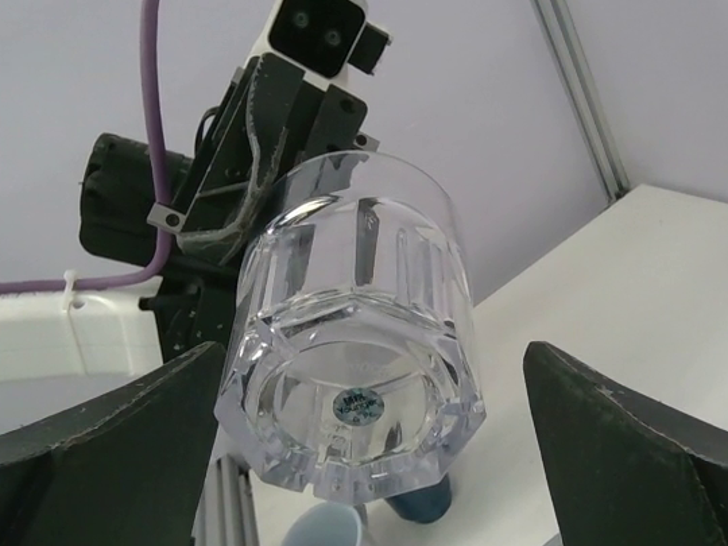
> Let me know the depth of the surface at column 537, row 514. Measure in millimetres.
About 454 mm
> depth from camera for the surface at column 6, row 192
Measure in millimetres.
About 606 mm
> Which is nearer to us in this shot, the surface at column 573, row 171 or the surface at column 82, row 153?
The surface at column 82, row 153
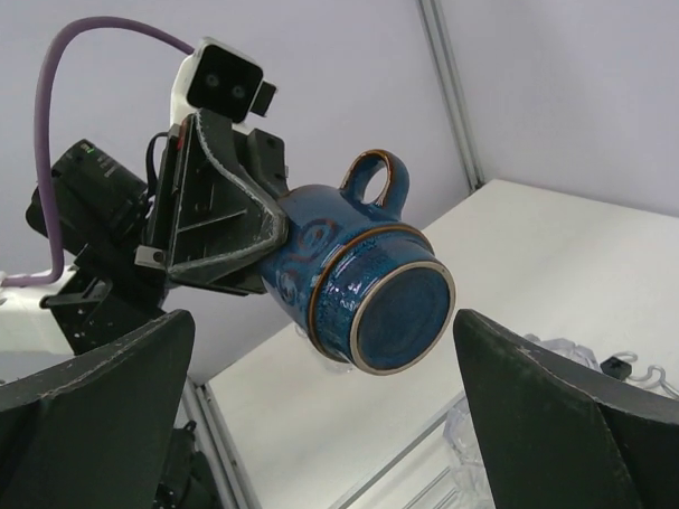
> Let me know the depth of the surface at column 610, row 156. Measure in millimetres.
About 689 mm
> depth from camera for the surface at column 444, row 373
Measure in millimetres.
About 580 mm
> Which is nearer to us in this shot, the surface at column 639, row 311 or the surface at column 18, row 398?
The surface at column 18, row 398
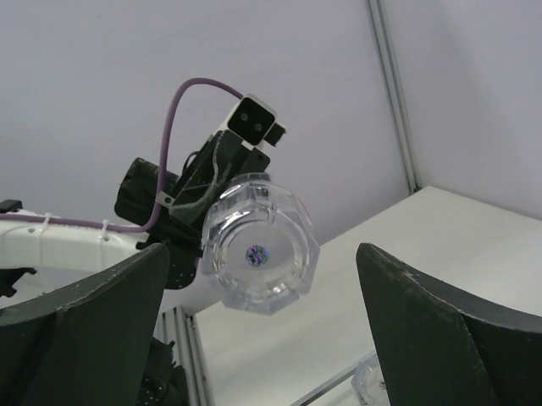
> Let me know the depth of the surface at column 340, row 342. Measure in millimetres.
About 567 mm
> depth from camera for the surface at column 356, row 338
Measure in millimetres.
About 563 mm
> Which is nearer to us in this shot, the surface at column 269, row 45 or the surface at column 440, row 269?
The surface at column 440, row 269
